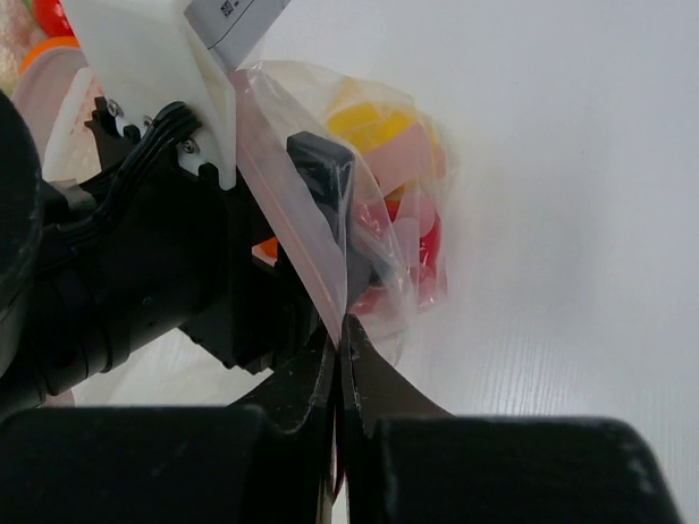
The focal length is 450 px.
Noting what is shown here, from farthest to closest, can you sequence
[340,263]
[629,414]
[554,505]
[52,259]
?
1. [629,414]
2. [340,263]
3. [52,259]
4. [554,505]

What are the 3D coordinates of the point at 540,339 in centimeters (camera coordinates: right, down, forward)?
(13.5, 5.5, 31.2)

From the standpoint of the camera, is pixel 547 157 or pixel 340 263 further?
pixel 547 157

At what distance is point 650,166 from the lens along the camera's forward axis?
327mm

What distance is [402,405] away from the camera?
79 mm

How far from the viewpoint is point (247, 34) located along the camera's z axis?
128mm

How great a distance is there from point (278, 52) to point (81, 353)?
344 mm

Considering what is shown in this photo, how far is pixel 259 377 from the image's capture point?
1.100 feet

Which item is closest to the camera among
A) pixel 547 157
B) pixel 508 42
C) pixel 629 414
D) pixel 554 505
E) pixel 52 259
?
pixel 554 505

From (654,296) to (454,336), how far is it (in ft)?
0.462

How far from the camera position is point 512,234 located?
1.087 ft

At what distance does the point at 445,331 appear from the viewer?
0.324 m

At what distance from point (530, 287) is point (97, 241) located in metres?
0.282

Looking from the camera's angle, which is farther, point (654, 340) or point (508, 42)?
point (508, 42)

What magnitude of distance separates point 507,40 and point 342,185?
1.001ft

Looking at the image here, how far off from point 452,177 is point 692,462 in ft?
0.816

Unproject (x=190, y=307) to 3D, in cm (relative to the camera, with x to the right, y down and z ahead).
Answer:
(-5.6, 1.6, 15.6)

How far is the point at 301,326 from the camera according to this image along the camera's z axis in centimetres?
16.4

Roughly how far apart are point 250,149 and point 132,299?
5.8 cm

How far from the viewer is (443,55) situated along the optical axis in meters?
0.373

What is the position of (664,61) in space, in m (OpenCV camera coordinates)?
(0.246, -0.156, 0.343)

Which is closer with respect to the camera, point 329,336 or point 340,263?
point 329,336

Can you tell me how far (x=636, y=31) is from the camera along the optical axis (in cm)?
35.2
